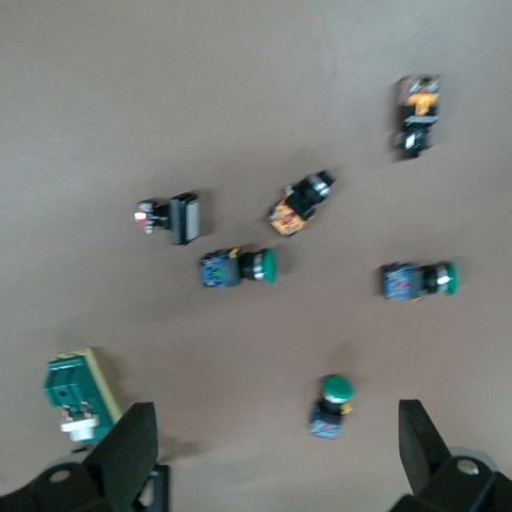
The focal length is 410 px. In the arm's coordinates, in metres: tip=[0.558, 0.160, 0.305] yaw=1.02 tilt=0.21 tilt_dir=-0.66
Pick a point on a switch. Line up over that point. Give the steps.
Switch: at (74, 389)
Going straight down, the gripper lands at: (298, 228)
Gap right in the picture ≈ -0.261 m
Gap up in the picture ≈ -0.184 m
Picture right, in the arm's axes = (cos(yaw), sin(yaw)) = (cos(1.02), sin(1.02)) = (0.523, 0.852)
Picture up, in the arm's axes = (-sin(yaw), cos(yaw)) = (-0.852, 0.523)
Move = gap right × picture right + gap up × picture up = -0.261 × (0.523, 0.852) + (-0.184) × (-0.852, 0.523) = (0.020, -0.319) m
New position = tip + move = (0.558, 0.160) + (0.020, -0.319) = (0.578, -0.159) m
Length of the move = √(0.020² + (-0.319)²) = 0.320 m
Already lined up (within 0.02 m)? 0.320 ≥ 0.02, so no
